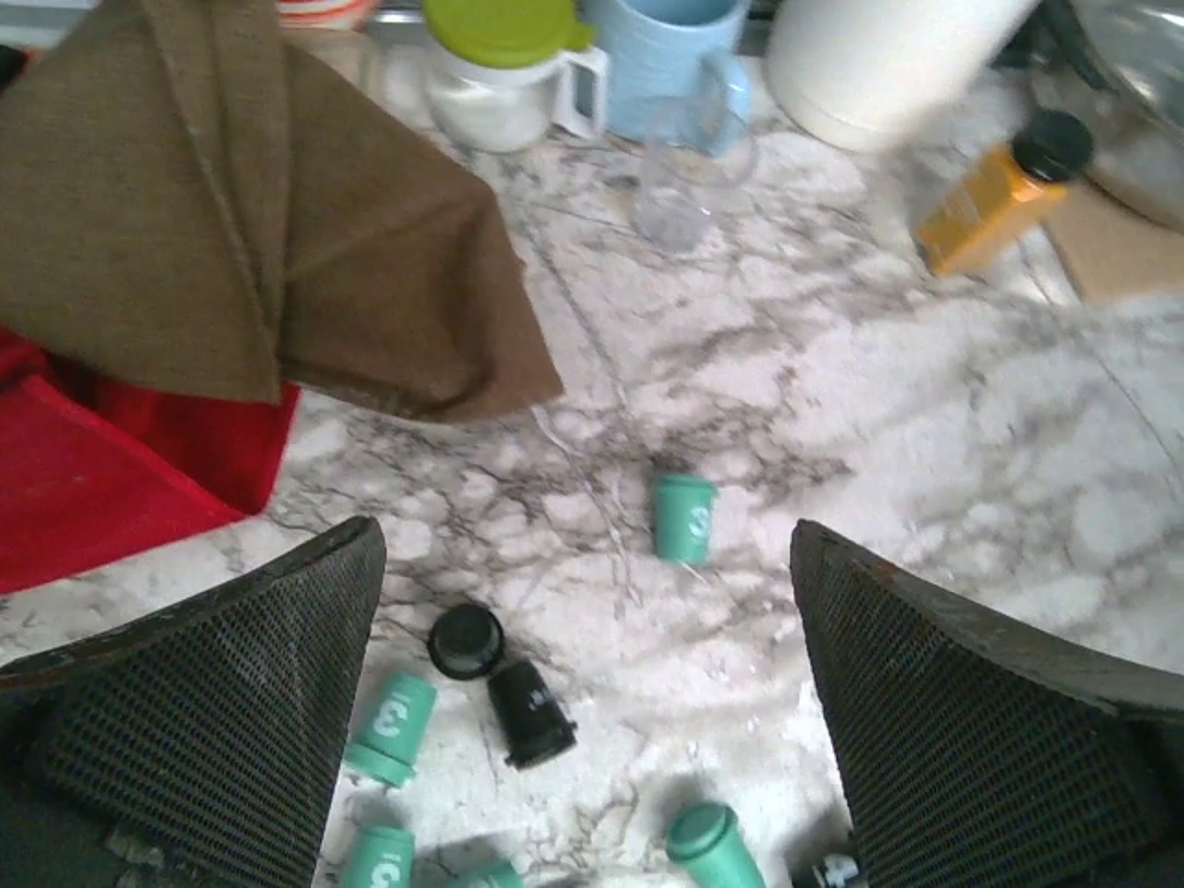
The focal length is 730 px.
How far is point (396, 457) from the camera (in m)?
0.382
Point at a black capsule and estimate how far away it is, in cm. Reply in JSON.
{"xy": [528, 713], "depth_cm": 32.3}
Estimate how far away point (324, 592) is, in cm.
11.8
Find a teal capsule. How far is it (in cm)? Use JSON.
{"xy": [681, 515], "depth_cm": 36.6}
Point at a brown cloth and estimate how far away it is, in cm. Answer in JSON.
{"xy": [241, 222], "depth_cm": 33.4}
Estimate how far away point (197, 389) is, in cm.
36.0
